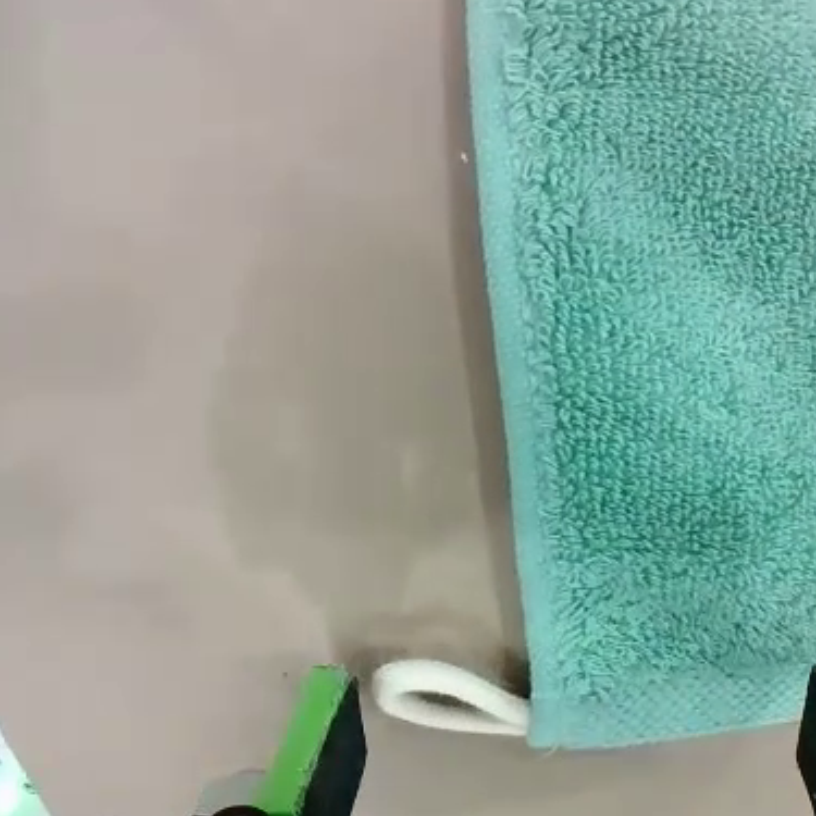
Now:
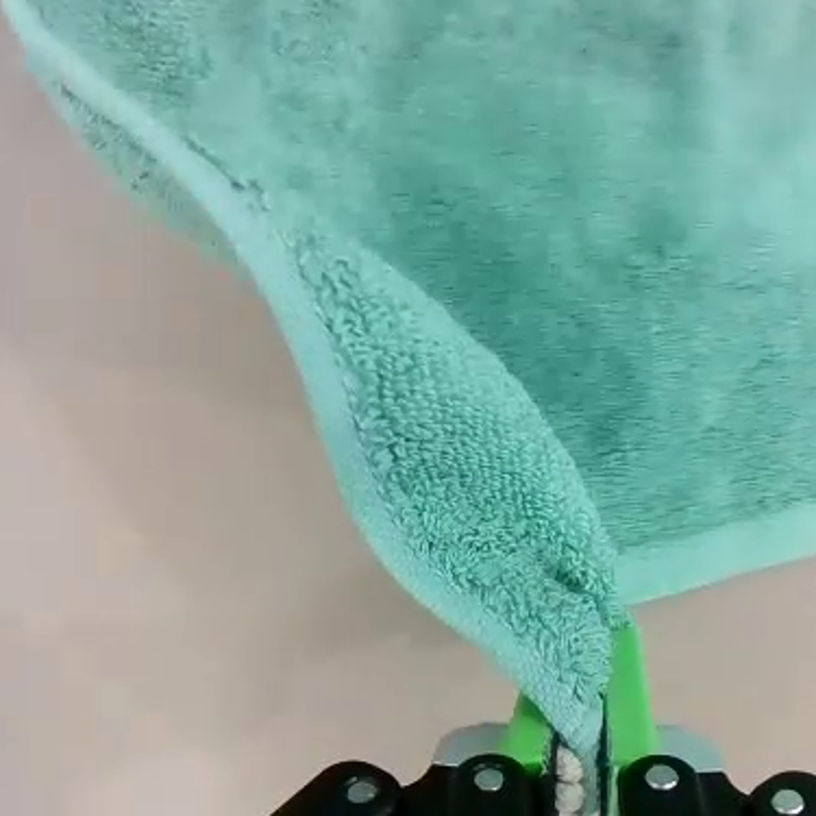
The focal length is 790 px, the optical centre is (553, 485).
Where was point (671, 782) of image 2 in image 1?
on the gripper
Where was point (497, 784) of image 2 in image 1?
on the gripper
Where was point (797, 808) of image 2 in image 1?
on the gripper
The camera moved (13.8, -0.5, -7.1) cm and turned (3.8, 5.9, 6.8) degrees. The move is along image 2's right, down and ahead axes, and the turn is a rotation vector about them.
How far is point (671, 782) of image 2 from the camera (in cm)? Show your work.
In image 1: it moves with the camera, so can't triangulate
Depth ≈ 10.2 cm
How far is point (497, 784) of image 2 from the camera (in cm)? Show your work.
In image 1: it moves with the camera, so can't triangulate
Depth ≈ 10.4 cm
